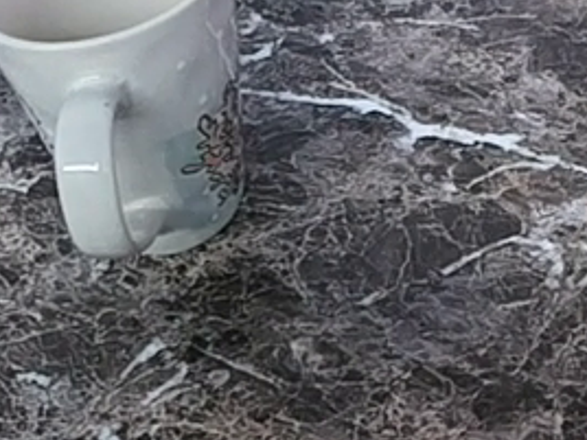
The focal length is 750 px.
Where along the depth axis is the spot at (145, 79), counting from the camera? Round it. Tell me briefly.

23 cm from the camera.

How far away from the viewer does the spot at (458, 228) sit? Round it. Tell me briefly.

Close to 34 cm.

Which is closer to where the photo was taken from, the spot at (66, 193) or the spot at (568, 307)? Tell me briefly.

The spot at (66, 193), by the look of it.

Along the viewing direction, how far away is the spot at (454, 62)? Round it. Tell me briefly.

39 cm or so.

Compute the depth difference, the spot at (559, 44) minus the spot at (421, 392). Round it. Answer in a sentence.

I'd say 11 cm.

